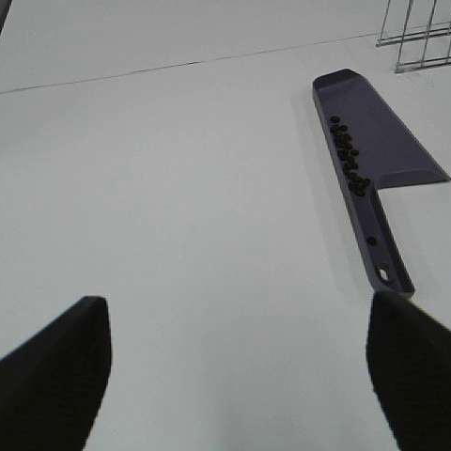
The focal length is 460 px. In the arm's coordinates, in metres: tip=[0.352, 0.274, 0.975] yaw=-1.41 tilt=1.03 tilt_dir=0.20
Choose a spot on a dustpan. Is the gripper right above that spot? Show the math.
Dustpan: at (380, 141)
Spot straight below the gripper: below the image
Offset right in the image: about 0.149 m
Offset up in the image: about 0.323 m
Image right, in the arm's axes = (cos(yaw), sin(yaw)) = (cos(-1.41), sin(-1.41)) = (0.160, -0.987)
Image up, in the arm's axes = (-sin(yaw), cos(yaw)) = (0.987, 0.160)
Move = offset right * image right + offset up * image up = 0.149 * (0.160, -0.987) + 0.323 * (0.987, 0.160) = (0.343, -0.095) m
Target = tip + move = (0.352, 0.274) + (0.343, -0.095) = (0.695, 0.179) m
Length of the move = sqrt(0.343^2 + (-0.095)^2) = 0.356 m
Lined up (within 0.02 m)? 0.356 >= 0.02, so no
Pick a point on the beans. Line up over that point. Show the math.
Beans: at (349, 156)
Spot straight below the gripper: below the image
Offset right in the image: about 0.111 m
Offset up in the image: about 0.300 m
Image right, in the arm's axes = (cos(yaw), sin(yaw)) = (cos(-1.41), sin(-1.41)) = (0.160, -0.987)
Image up, in the arm's axes = (-sin(yaw), cos(yaw)) = (0.987, 0.160)
Move = offset right * image right + offset up * image up = 0.111 * (0.160, -0.987) + 0.300 * (0.987, 0.160) = (0.314, -0.062) m
Target = tip + move = (0.352, 0.274) + (0.314, -0.062) = (0.666, 0.212) m
Length of the move = sqrt(0.314^2 + (-0.062)^2) = 0.320 m
Lined up before moving (within 0.02 m)? 0.320 >= 0.02, so no
